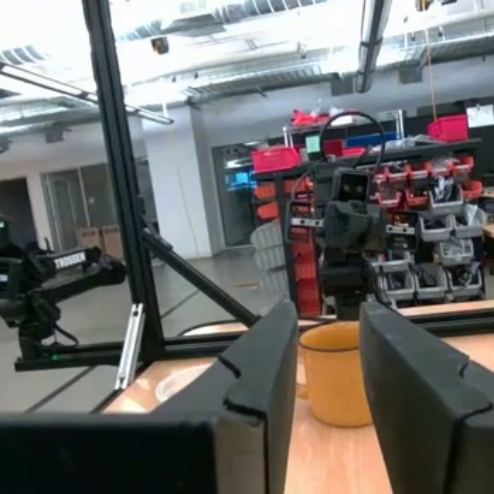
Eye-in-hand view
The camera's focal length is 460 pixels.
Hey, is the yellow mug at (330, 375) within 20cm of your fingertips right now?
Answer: no
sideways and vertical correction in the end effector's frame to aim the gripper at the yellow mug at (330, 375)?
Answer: 4.3cm to the right; 25.9cm down
